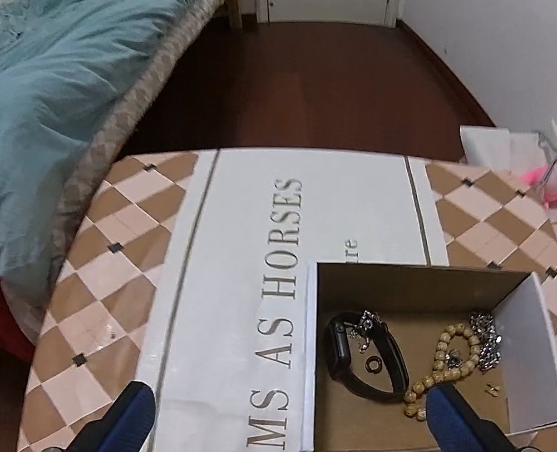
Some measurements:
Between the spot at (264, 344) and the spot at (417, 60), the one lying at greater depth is the spot at (417, 60).
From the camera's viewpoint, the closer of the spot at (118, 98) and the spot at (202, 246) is the spot at (202, 246).
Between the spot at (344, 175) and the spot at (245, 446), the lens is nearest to the spot at (245, 446).
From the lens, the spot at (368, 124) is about 120.6 centimeters away.
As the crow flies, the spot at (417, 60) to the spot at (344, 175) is 169.3 centimeters.
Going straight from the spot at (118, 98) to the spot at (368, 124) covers 93.1 centimeters.
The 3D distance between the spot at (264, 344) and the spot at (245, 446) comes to 8.1 centimeters.
